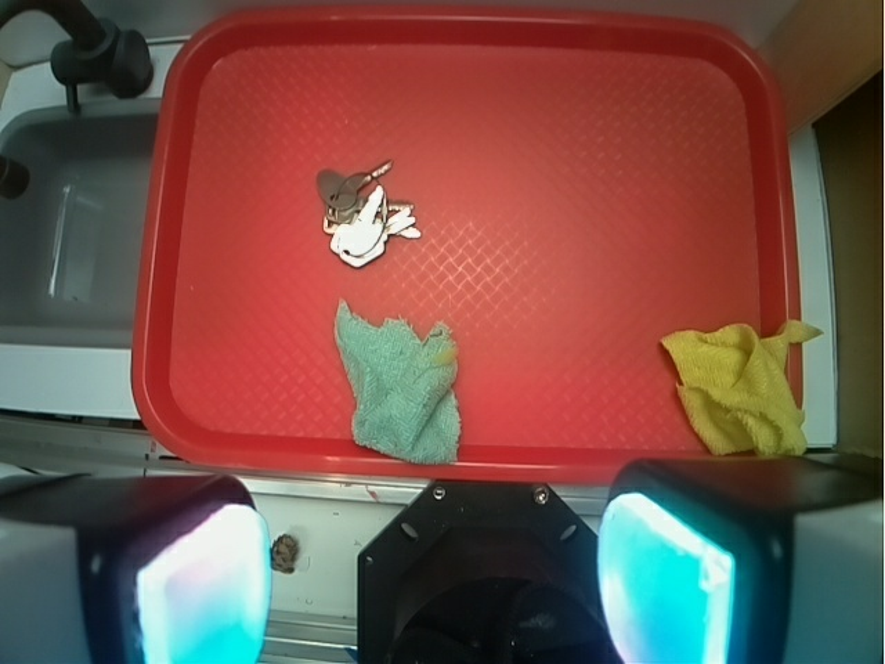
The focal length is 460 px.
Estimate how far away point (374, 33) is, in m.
0.293
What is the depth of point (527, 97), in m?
0.292
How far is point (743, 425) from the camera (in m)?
0.257
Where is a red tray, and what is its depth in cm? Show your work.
Pixel: (593, 165)
Endpoints: (145, 233), (796, 254)
Apparent size = sqrt((796 - 145)^2 + (254 - 233)^2) = 651 px
True size ≈ 41.0 cm
Distance = focal length * true size / apparent size = 460 * 41.0 / 651 = 29.0 cm
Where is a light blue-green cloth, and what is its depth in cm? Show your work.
Pixel: (401, 385)
Endpoints: (394, 320), (402, 459)
Apparent size = sqrt((402 - 394)^2 + (459 - 320)^2) = 139 px
True size ≈ 8.1 cm
Distance = focal length * true size / apparent size = 460 * 8.1 / 139 = 26.8 cm
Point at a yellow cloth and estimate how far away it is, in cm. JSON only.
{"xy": [737, 388], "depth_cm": 26.1}
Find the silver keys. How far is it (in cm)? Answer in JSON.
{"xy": [362, 220], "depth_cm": 28.6}
